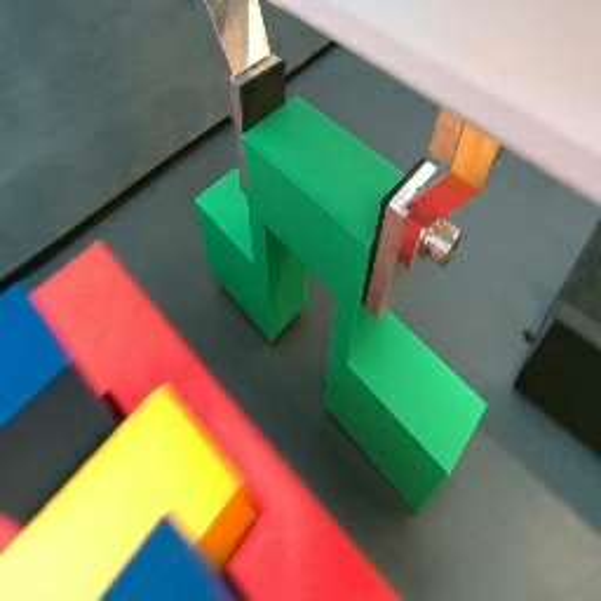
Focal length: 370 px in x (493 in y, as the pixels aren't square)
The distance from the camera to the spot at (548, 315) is 0.21 m.
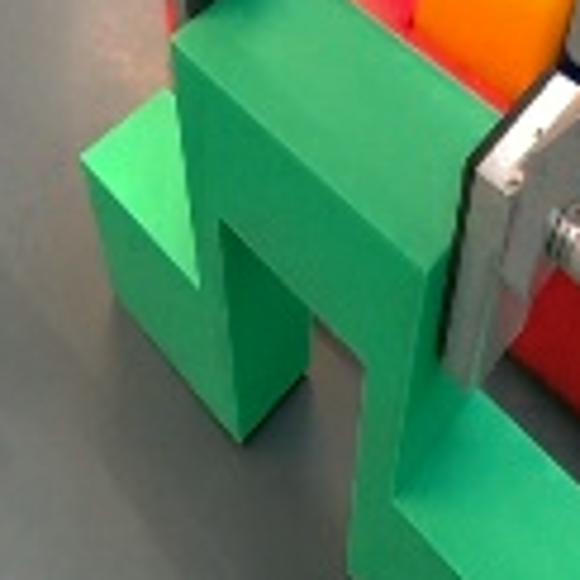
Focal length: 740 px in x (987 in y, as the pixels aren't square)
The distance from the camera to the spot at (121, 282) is 0.23 m.
